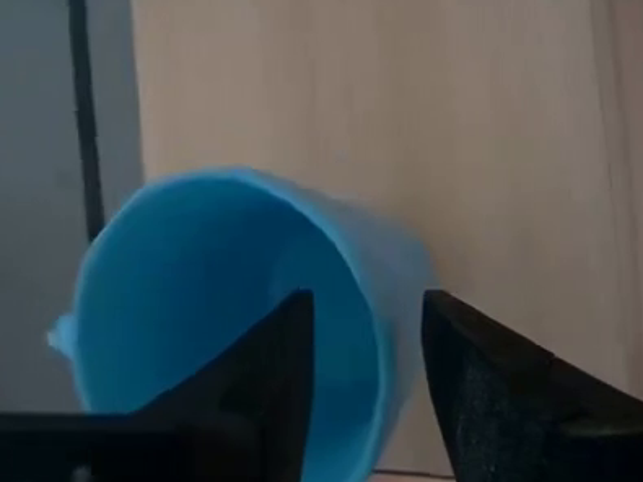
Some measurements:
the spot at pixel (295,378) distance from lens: 7.9 cm
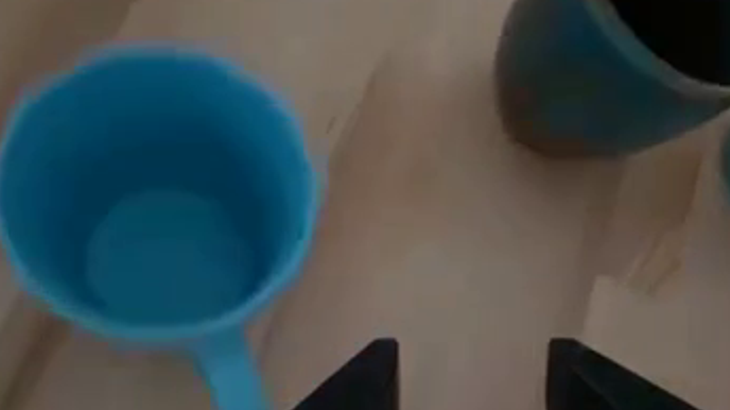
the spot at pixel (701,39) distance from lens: 30.6 cm
